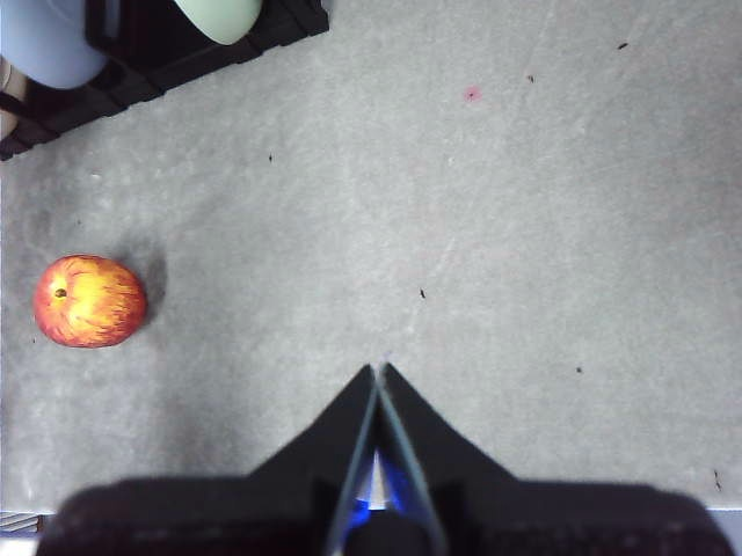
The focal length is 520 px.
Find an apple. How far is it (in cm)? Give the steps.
Pixel: (89, 301)
Edges: (90, 255), (90, 348)
Apparent size = 348 - 255 = 93 px
Physical size: about 7.0 cm
Depth = focal length * physical size / apparent size = 520 * 7.0 / 93 = 39.1 cm
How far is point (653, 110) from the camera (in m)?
0.291
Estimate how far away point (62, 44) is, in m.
0.374
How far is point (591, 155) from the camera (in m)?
0.302
